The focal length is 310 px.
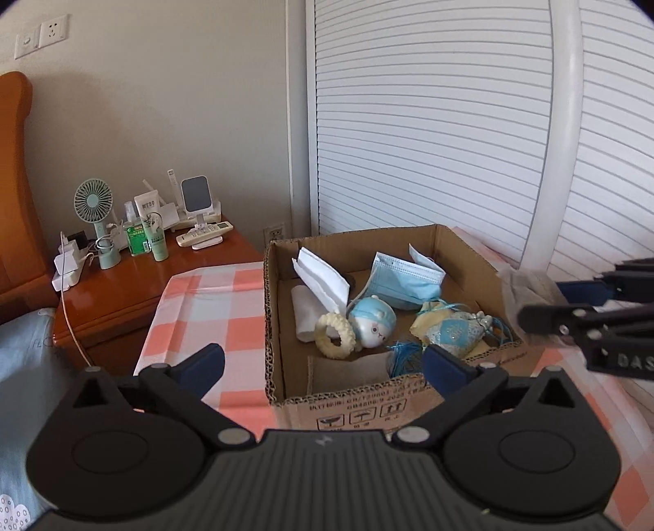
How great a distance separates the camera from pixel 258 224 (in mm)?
1044

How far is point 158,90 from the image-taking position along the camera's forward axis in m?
0.648

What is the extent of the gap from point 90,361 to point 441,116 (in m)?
0.863

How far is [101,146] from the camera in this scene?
62.3cm

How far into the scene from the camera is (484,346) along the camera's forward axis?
28.1 cm

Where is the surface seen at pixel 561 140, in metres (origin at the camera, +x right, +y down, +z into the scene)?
(0.353, -0.199, 0.314)

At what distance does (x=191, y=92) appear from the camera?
70.7 cm

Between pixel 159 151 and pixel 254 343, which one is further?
pixel 159 151

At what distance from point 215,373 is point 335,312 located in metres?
0.188

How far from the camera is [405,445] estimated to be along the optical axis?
0.058 metres

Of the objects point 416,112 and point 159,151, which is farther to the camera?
point 159,151

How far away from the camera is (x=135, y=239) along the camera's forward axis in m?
0.615

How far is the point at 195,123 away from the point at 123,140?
22.4 cm

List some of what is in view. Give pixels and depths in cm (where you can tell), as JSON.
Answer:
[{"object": "small blue-capped plush doll", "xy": [375, 321], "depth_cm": 28.0}, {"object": "pale tasselled sachet", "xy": [449, 331], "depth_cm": 28.6}, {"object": "cream braided ring", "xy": [333, 334]}, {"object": "orange-and-white checked tablecloth", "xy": [196, 311], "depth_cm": 38.6}, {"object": "blue face mask", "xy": [404, 284], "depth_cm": 35.2}]

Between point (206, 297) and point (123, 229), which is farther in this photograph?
point (123, 229)

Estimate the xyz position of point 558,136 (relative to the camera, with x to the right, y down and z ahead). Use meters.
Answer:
(0.349, -0.205, 0.316)

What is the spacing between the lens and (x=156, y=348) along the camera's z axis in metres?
0.325

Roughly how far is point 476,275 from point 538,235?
0.587ft
